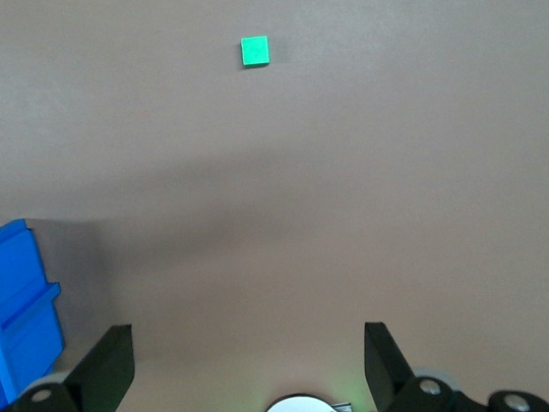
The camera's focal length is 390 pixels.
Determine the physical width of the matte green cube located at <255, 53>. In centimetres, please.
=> 3.5 centimetres
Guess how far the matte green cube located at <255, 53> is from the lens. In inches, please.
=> 21.1 inches
